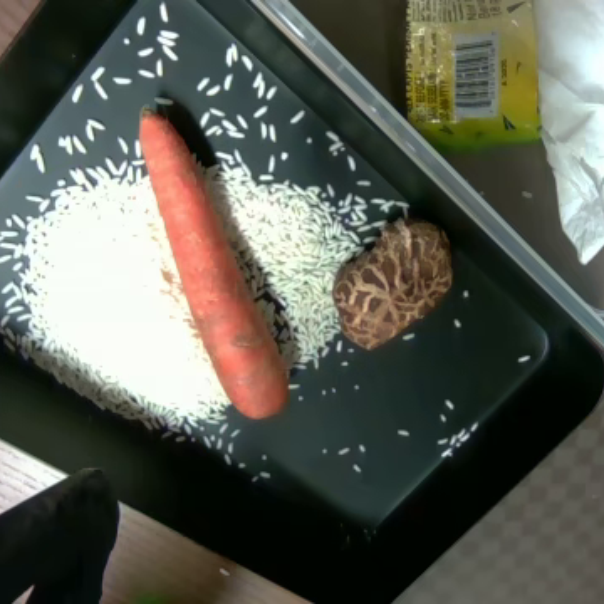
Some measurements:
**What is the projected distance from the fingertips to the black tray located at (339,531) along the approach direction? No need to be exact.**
15 centimetres.

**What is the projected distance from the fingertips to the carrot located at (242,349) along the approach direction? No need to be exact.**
13 centimetres.

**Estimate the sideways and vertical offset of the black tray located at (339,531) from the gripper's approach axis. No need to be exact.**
Left by 2 centimetres; down by 18 centimetres.

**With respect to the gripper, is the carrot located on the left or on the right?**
Left.

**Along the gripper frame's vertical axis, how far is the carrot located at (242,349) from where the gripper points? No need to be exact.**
Down by 5 centimetres.

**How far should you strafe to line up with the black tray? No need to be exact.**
Left by 2 centimetres.

